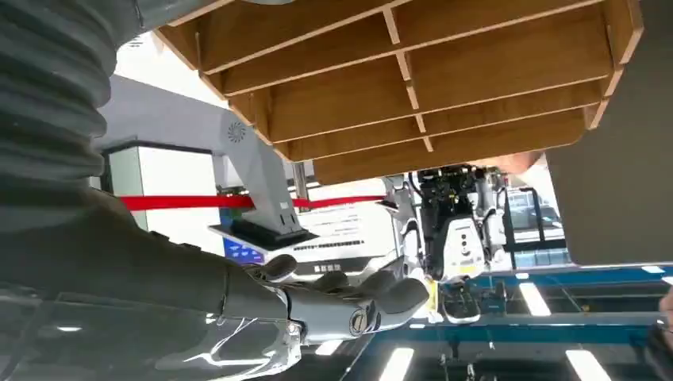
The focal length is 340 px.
[request] I need to know: is point 386,148 over 200 mm from the camera?
[reply] Yes
[request] I need to know: is point 532,58 over 400 mm from the camera?
[reply] No
[request] I need to know: is point 517,323 over 1700 mm from the camera?
[reply] Yes
[request] I need to know: is point 648,244 over 500 mm from the camera?
[reply] No
[request] I need to know: is point 255,26 over 400 mm from the camera?
[reply] No
[request] I need to know: is point 401,101 over 150 mm from the camera?
[reply] Yes
[request] Is point 421,209 less than 900 mm from the camera?
[reply] No
[request] Let me check the distance from point 648,244 to point 401,101. (in mm) Answer in a sentence.
[reply] The vector from point 648,244 to point 401,101 has a length of 214 mm.
